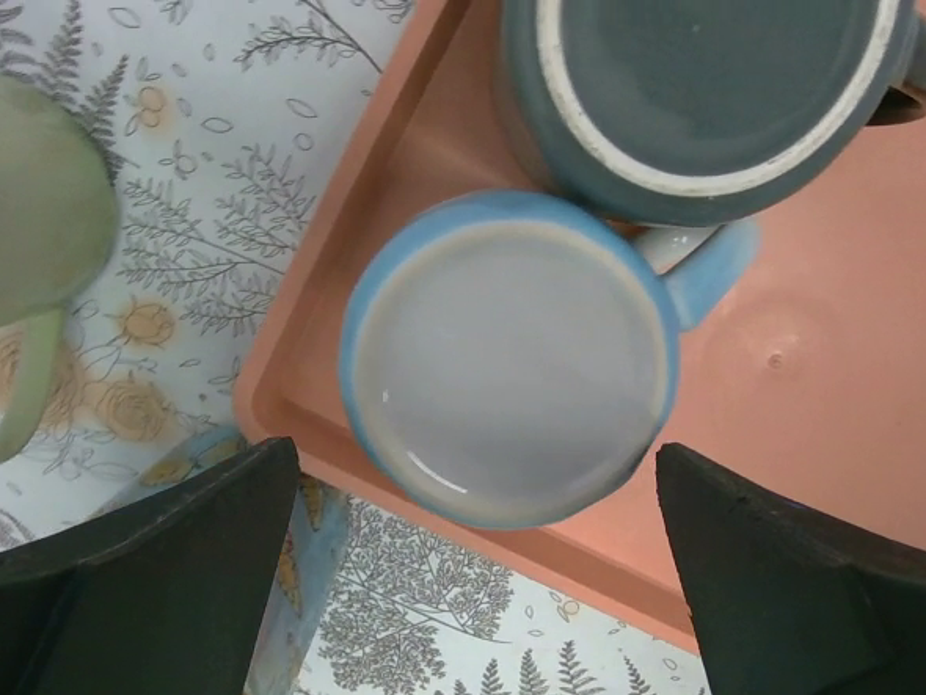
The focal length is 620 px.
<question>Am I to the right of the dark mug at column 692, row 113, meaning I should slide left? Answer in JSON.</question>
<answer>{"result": false}</answer>
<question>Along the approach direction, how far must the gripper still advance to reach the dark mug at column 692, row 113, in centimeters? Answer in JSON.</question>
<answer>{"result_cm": 4.2}</answer>
